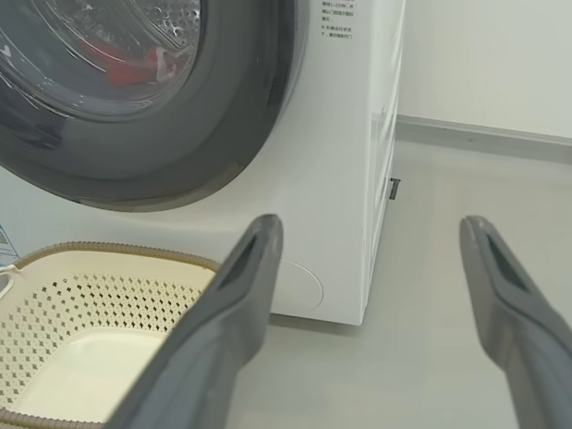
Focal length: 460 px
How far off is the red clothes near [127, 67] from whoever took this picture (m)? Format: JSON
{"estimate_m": 0.559}
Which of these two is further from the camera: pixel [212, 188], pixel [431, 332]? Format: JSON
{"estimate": "pixel [431, 332]"}
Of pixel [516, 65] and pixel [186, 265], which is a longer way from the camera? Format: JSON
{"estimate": "pixel [516, 65]"}
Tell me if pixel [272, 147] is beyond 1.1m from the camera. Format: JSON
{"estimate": false}
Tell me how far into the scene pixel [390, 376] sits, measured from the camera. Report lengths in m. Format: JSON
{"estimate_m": 0.589}
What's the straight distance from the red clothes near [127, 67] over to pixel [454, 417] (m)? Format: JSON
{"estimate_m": 0.573}
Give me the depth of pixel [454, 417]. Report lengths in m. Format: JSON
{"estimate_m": 0.542}
